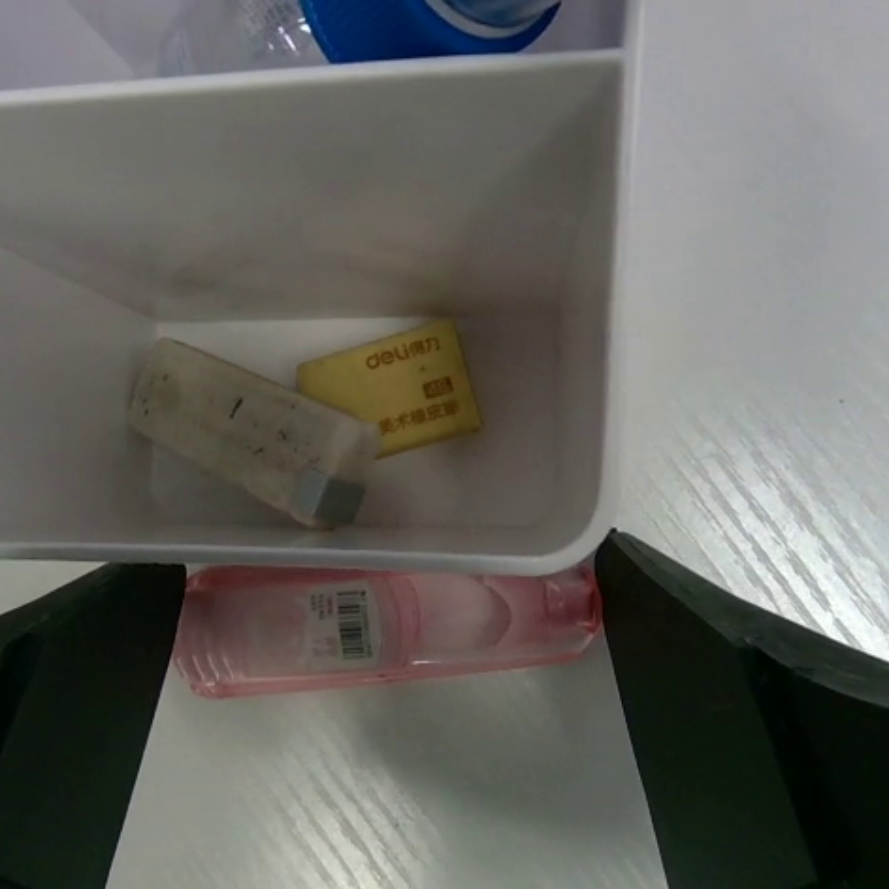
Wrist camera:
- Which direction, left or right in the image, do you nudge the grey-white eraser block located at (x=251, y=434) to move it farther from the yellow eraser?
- left
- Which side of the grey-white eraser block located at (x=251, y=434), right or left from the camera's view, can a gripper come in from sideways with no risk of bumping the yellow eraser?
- left
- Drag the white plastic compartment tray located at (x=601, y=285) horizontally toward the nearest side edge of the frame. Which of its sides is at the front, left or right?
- right
